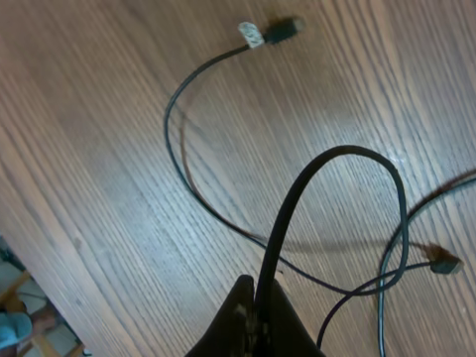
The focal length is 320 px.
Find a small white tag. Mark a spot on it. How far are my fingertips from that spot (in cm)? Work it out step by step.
Where the fingertips would meet: at (258, 293), depth ≈ 9.5 cm
Small white tag: at (248, 30), depth ≈ 23.8 cm
Ahead = object depth − fingertip depth = 23.8 − 9.5 = 14.3 cm
Right of the fingertips ≈ -0.9 cm
Down from the fingertips ≈ -14.4 cm
Total distance = √(ahead² + right² + down²) = √(14.3² + (-0.9)² + (-14.4)²) = 20.3 cm
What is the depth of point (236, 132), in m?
0.268
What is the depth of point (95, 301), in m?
0.353
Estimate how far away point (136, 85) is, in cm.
26.9
